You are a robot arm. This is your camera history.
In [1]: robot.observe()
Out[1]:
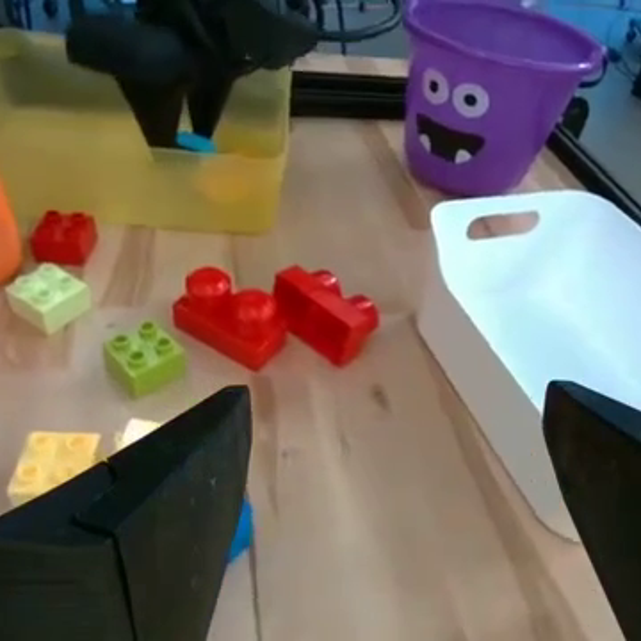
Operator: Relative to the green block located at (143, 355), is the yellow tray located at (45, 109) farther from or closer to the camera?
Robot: farther
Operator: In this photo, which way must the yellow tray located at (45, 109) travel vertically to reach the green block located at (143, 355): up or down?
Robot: down
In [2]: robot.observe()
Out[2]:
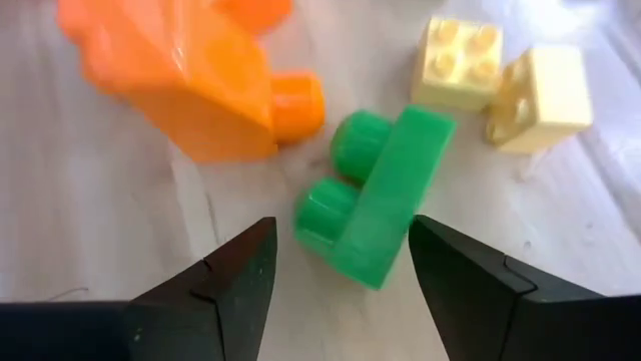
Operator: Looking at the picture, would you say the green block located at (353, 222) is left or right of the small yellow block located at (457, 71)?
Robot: left
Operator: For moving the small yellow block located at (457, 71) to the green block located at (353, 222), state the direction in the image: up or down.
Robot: down
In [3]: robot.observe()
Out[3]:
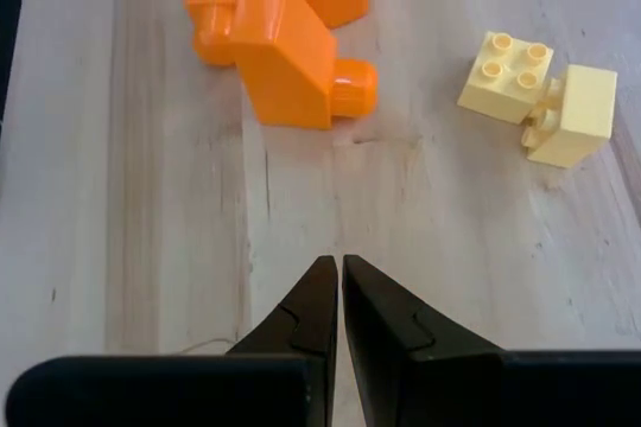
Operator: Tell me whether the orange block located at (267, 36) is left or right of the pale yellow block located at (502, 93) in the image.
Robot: left
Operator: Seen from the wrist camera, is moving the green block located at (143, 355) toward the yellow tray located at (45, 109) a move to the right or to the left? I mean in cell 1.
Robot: left
